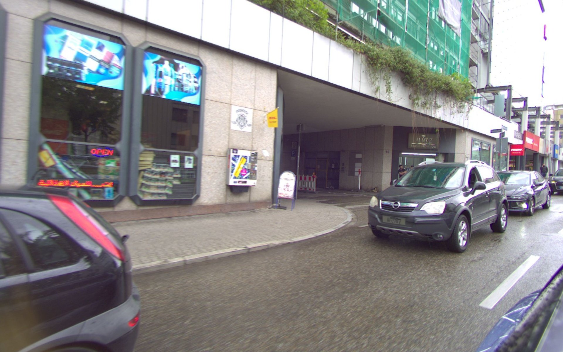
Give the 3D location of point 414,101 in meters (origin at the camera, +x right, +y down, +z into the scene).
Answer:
(6.62, -3.29, 14.12)

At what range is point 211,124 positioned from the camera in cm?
822

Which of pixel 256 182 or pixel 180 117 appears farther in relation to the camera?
pixel 180 117

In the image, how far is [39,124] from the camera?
630cm

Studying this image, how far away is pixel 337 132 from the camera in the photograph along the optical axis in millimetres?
21838

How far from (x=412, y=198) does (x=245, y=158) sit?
4.79m

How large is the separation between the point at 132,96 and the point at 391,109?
12.5 meters

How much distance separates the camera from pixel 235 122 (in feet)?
28.4

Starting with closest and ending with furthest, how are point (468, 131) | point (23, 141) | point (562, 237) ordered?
point (23, 141), point (562, 237), point (468, 131)

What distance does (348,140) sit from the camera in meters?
21.1

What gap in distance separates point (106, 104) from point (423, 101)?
14.1 metres

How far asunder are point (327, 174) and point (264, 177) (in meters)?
14.0

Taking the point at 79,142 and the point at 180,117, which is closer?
the point at 79,142

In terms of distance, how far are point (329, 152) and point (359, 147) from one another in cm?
284

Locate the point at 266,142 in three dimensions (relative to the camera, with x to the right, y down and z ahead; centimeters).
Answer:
(-37, -94, 937)

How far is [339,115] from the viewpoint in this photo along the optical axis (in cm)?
1730

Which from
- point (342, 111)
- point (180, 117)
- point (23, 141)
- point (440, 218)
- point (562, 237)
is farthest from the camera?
point (342, 111)

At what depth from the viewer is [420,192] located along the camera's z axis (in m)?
5.62

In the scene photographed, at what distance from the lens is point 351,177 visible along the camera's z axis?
20.8 metres

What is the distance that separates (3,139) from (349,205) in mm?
10679

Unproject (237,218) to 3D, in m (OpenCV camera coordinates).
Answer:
(-1.07, 1.19, 7.82)

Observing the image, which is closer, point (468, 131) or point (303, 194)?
point (303, 194)

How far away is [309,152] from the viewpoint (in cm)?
2420
